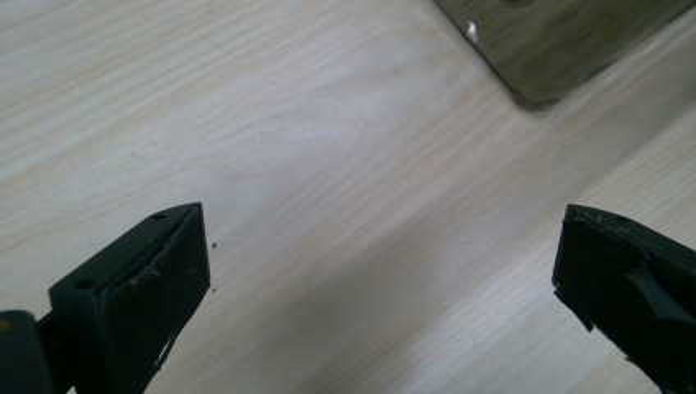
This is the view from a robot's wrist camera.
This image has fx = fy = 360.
Prompt: Distance of the surface at column 33, row 219 from the lens? Answer in centimetres. No need to be exact.
Response: Around 14 cm.

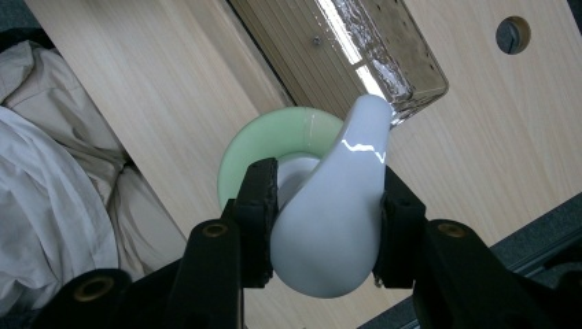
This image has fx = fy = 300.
Prompt: Distance of the tabletop located at column 514, row 33 from the lens? Answer in centimetres. No need to be exact.
Response: Around 41 cm.

